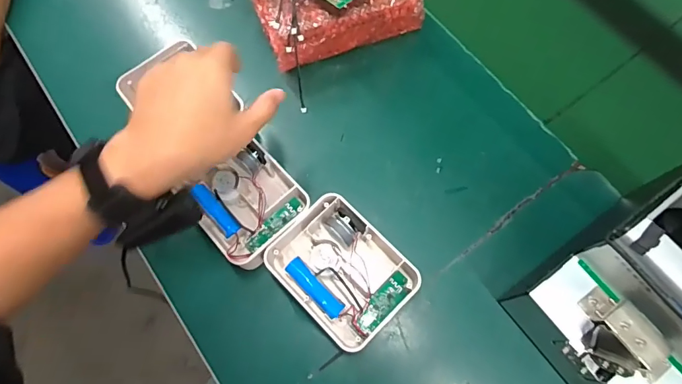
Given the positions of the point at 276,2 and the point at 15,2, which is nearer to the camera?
the point at 276,2

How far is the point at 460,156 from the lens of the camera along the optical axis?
18.70 inches

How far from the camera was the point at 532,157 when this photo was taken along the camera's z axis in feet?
1.547

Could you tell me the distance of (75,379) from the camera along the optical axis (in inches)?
37.68

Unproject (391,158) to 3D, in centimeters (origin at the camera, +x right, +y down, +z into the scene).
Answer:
(5.7, -3.8, 47.9)

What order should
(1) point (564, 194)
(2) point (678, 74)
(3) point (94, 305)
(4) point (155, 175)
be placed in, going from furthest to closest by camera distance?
(3) point (94, 305)
(2) point (678, 74)
(1) point (564, 194)
(4) point (155, 175)

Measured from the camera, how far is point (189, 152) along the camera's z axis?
337 mm

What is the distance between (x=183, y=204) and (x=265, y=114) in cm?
10.7

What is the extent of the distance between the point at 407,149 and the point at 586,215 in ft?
0.650

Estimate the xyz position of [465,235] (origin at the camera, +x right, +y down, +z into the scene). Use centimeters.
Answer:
(13.1, 4.5, 44.6)

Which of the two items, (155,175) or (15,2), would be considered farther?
(15,2)

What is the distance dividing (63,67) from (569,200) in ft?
2.009

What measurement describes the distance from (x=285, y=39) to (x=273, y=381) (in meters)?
0.350

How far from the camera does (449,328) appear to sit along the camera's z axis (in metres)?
0.419

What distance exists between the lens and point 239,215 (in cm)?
45.1

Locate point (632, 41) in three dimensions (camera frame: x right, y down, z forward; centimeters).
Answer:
(37.3, -19.3, 54.6)

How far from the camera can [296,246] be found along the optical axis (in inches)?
17.29

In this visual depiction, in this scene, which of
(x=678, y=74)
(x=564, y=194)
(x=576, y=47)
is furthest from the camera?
(x=576, y=47)

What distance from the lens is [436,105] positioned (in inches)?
19.51

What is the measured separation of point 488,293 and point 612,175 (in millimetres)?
219

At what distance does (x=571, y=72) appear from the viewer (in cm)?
61.4

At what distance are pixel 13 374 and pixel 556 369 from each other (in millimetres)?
461

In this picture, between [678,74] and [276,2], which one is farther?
[678,74]
